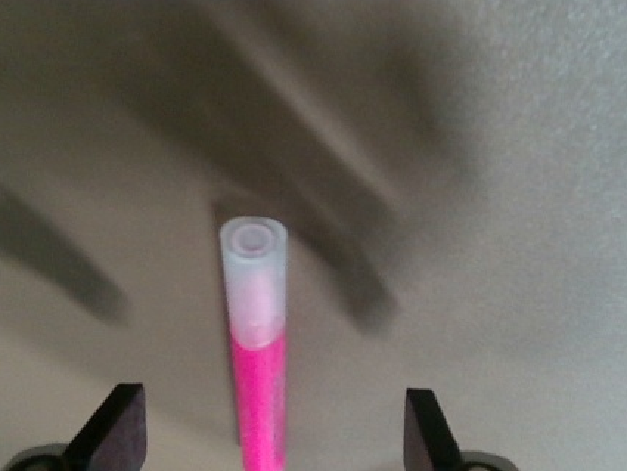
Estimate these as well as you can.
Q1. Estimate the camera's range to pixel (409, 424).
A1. 0.150 m

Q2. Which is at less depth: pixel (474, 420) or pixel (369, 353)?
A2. Pixel (369, 353)

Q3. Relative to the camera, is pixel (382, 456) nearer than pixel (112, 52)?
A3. No

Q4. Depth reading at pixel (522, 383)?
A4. 0.186 m

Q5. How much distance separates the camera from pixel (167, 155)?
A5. 0.126 m

